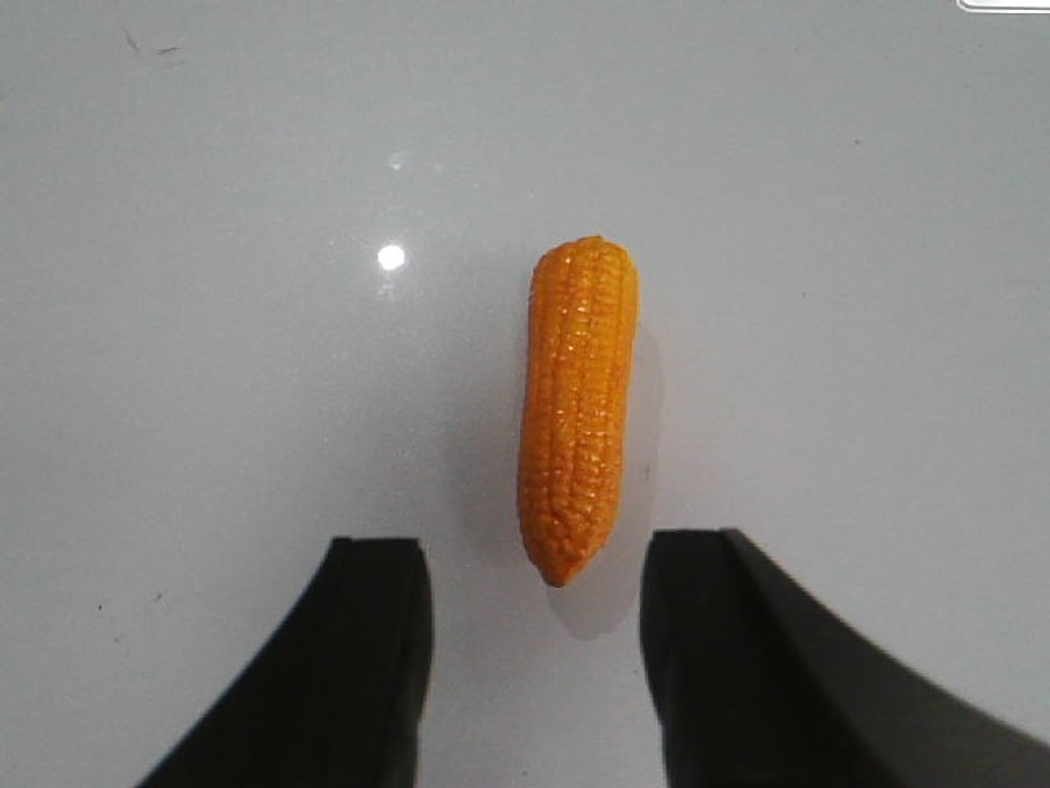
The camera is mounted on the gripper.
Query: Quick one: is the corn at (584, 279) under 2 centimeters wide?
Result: No
